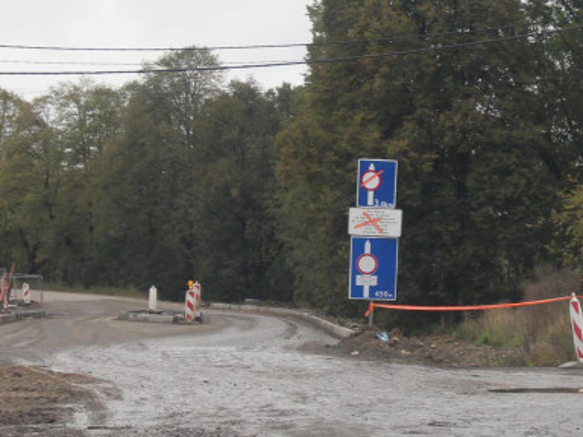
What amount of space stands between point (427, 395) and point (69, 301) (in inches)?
2139

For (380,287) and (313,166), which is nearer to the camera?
(380,287)

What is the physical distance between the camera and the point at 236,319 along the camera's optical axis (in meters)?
51.2

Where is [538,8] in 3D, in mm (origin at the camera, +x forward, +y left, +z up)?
(50956, -10053, 8572)

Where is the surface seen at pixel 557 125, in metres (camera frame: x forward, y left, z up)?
(54.55, -11.60, 4.06)

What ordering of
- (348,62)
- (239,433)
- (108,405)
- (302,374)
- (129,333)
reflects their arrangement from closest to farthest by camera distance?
1. (239,433)
2. (108,405)
3. (302,374)
4. (129,333)
5. (348,62)

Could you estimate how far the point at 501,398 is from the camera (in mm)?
18244

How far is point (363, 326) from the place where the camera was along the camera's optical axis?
39.9 metres

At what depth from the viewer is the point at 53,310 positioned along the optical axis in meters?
57.4

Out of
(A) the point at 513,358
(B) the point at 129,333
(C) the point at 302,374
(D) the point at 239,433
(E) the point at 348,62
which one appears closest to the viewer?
(D) the point at 239,433

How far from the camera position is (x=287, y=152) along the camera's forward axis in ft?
162

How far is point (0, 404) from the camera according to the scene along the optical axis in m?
17.5

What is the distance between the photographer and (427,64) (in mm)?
46195

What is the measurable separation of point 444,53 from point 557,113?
850 cm

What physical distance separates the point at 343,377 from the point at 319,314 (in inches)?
1258

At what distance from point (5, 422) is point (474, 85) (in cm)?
3382

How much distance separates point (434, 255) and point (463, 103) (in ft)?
19.0

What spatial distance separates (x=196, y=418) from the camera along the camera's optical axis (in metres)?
15.6

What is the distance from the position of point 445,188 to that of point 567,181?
7019mm

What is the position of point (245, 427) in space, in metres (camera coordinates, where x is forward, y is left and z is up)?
(14.54, 0.51, -2.35)

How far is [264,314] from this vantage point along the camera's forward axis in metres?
57.9

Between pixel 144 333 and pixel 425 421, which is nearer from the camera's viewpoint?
pixel 425 421

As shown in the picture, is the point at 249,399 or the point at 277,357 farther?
the point at 277,357
